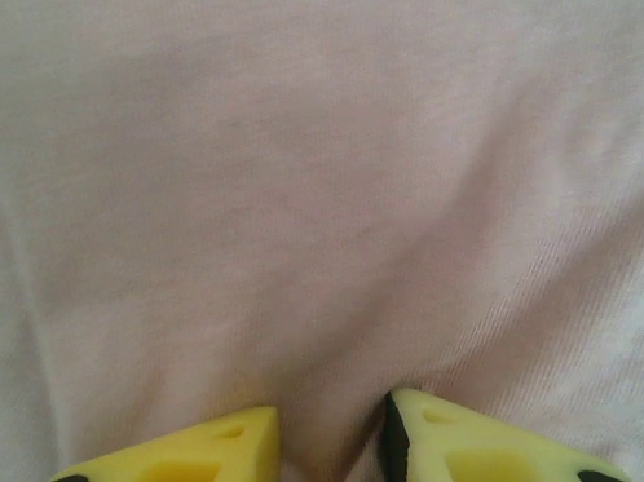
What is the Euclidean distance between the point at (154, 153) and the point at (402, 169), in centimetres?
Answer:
They're about 4.3 cm apart.
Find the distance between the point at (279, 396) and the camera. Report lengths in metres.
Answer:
I'd say 0.090 m.
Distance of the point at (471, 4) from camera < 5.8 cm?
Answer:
no
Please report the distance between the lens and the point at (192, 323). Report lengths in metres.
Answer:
Its depth is about 0.088 m.
